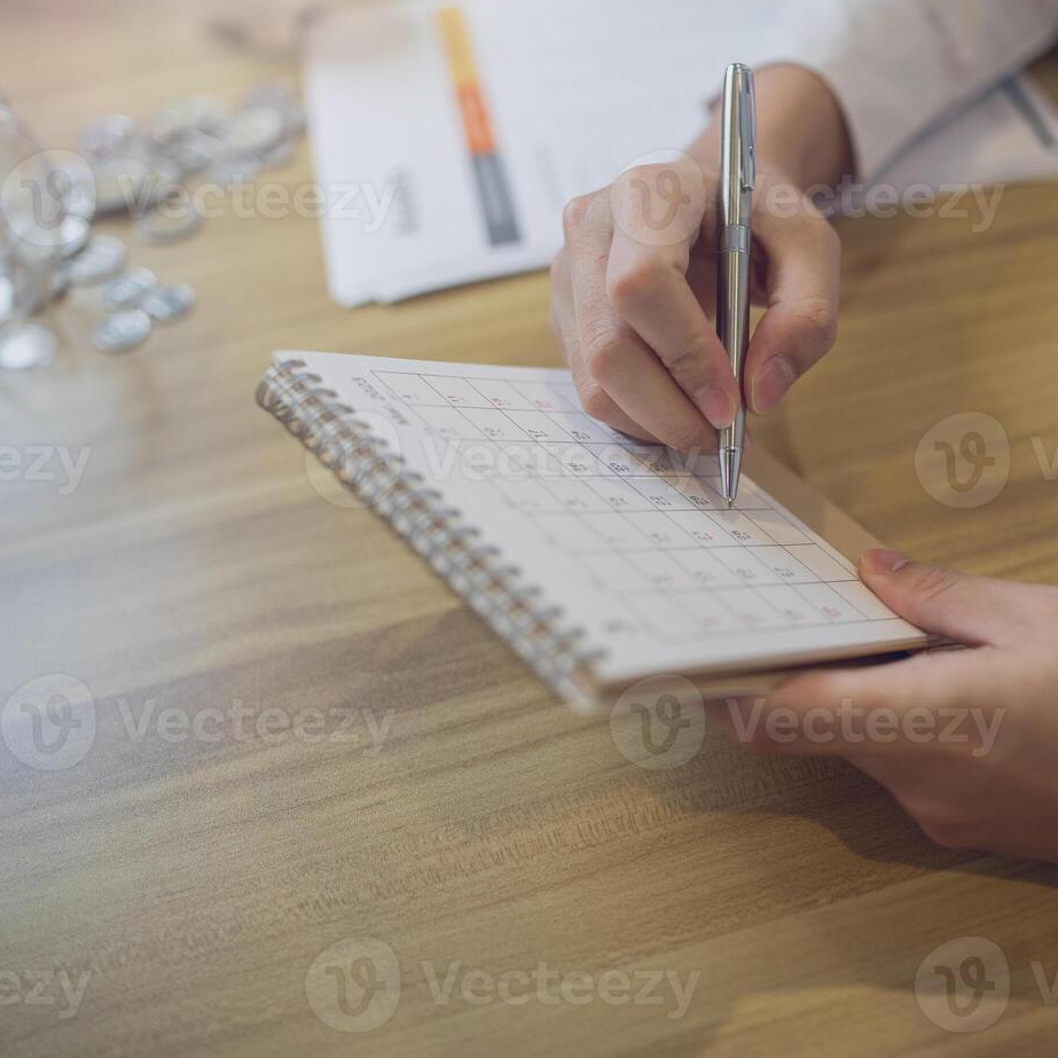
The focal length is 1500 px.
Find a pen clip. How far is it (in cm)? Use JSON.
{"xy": [746, 127], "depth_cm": 46.6}
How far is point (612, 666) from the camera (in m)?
0.36
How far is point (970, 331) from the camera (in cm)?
56.7
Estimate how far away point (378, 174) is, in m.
0.64
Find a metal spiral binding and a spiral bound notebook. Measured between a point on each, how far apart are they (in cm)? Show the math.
Metal spiral binding: at (429, 524), depth ≈ 39.0 cm
Spiral bound notebook: at (586, 530), depth ≈ 41.0 cm
Gap in the image plane ≈ 3.9 cm
Depth gap = 41.0 - 39.0 = 2.0 cm
Distance = √(gap in the image plane² + depth gap²) = √(3.9² + 2.0²) = 4.4 cm
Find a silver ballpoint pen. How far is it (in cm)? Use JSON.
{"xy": [734, 258], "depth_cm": 46.5}
